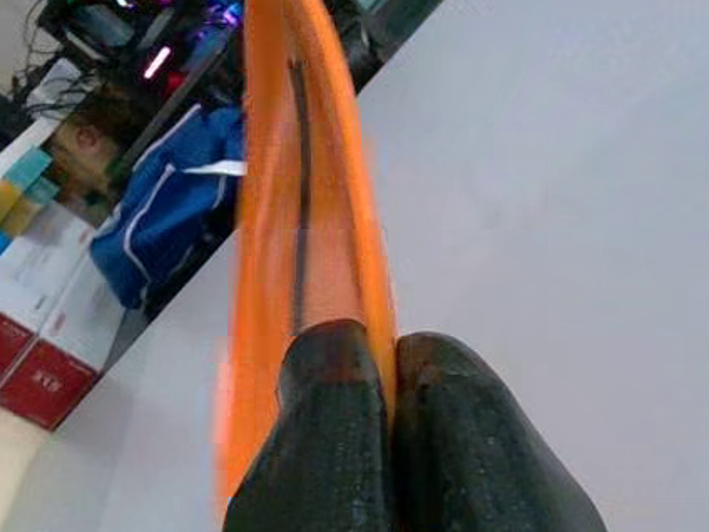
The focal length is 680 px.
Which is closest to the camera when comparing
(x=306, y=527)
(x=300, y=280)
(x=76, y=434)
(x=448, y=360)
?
(x=306, y=527)

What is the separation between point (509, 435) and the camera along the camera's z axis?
6.7 centimetres

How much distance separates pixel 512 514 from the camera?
2.32 inches

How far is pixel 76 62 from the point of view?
114.3 centimetres

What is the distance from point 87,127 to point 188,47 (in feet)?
0.713

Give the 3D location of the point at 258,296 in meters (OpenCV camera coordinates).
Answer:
(-0.031, 0.010, 0.217)

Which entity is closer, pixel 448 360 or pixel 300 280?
pixel 448 360

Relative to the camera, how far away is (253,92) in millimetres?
223

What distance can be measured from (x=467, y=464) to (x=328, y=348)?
0.025 m

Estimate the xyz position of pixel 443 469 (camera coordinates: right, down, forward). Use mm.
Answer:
(9, 20, 65)

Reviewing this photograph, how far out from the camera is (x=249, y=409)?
0.706 feet

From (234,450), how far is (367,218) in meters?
0.143

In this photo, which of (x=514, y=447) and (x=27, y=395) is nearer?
(x=514, y=447)

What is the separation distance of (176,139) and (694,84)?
0.663 metres

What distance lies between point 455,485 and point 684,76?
0.273 metres

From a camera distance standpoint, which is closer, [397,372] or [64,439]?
[397,372]

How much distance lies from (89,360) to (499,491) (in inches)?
33.61

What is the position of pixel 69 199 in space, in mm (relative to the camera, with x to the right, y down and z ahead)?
(-449, -104, 1058)

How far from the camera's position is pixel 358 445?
65 millimetres

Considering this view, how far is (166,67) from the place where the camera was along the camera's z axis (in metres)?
1.132

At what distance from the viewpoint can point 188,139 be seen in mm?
829

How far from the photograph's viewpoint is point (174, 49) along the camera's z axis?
3.691 ft

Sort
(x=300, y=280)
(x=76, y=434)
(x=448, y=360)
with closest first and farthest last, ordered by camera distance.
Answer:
(x=448, y=360) → (x=300, y=280) → (x=76, y=434)
